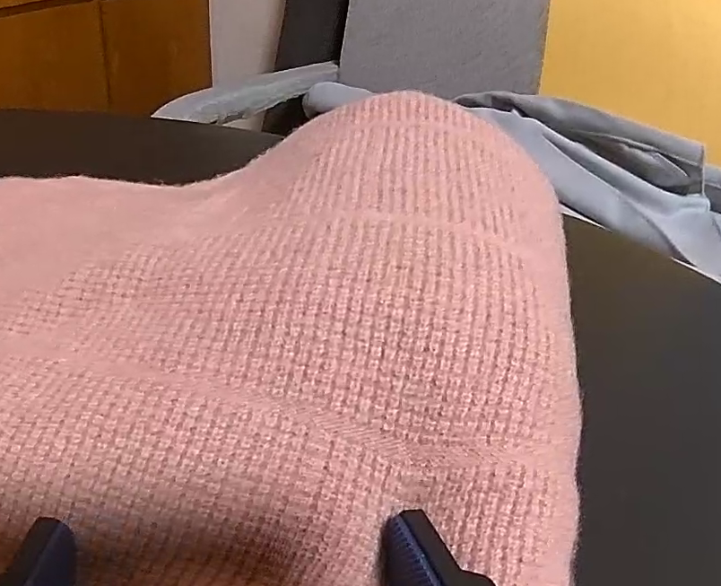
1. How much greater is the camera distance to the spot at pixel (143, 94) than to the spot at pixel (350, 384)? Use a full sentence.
Seen from the camera, the spot at pixel (143, 94) lies further off than the spot at pixel (350, 384) by about 1115 mm.
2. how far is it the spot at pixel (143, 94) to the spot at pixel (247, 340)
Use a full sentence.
Going straight from the spot at pixel (143, 94) to the spot at pixel (247, 340) covers 1318 mm.
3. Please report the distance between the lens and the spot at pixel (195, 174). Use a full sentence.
From where the picture was taken, the spot at pixel (195, 174) is about 404 mm away.
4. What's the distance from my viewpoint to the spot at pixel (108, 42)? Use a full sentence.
The distance between the lens and the spot at pixel (108, 42) is 1086 mm.
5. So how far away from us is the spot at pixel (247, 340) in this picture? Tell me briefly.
The spot at pixel (247, 340) sits 137 mm from the camera.
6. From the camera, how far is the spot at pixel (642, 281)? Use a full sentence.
The estimated depth of the spot at pixel (642, 281) from the camera is 340 mm.
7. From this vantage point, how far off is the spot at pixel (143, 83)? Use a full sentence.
In this image, the depth of the spot at pixel (143, 83) is roughly 1232 mm.
